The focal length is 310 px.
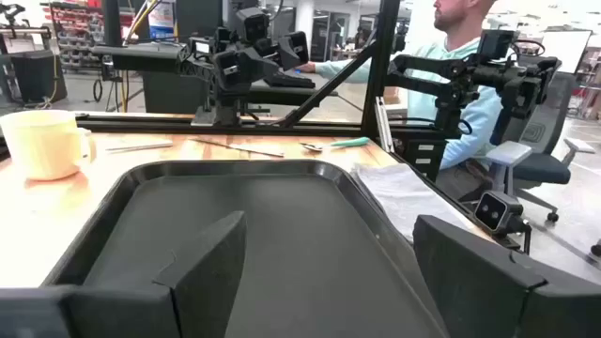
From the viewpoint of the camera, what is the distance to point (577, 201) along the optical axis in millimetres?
2274

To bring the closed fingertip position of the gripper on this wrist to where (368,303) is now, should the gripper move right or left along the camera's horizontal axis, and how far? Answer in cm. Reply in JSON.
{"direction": "right", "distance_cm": 5.4}

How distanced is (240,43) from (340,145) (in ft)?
1.025

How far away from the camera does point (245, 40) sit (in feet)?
1.781

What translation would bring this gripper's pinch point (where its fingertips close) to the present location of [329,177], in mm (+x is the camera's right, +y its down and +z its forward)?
(36, -8, 437)

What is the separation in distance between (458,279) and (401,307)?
24.4cm

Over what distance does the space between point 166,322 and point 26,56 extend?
170.33 inches

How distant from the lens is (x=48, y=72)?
330.2 centimetres

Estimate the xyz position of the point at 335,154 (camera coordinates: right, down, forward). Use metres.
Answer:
(0.072, -0.038, 0.671)

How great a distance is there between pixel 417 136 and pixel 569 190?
2489 mm

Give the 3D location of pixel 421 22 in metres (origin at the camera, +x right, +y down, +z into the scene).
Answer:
(1.463, -1.858, 3.742)

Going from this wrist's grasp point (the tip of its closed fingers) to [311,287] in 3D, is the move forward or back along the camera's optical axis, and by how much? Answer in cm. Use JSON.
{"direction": "forward", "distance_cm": 19.7}

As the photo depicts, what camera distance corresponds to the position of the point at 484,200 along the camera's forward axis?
0.426m

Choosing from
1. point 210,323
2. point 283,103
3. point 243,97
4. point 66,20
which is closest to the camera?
point 210,323

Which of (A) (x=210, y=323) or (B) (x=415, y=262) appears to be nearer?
(A) (x=210, y=323)

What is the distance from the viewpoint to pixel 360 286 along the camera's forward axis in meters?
0.315

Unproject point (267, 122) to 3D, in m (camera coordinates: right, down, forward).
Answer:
(-0.091, -0.125, 0.770)

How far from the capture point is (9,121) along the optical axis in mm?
420

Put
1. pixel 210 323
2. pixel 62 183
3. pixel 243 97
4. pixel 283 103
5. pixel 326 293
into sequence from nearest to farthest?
1. pixel 210 323
2. pixel 326 293
3. pixel 62 183
4. pixel 243 97
5. pixel 283 103

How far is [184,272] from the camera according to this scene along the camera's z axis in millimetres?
63

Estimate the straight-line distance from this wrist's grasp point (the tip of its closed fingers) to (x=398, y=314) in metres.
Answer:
0.226

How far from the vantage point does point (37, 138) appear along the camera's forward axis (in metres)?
0.420

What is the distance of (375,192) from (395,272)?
0.181 m

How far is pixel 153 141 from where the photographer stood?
0.648 metres

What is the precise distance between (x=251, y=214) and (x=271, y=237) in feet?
0.190

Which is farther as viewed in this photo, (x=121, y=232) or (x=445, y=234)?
(x=121, y=232)
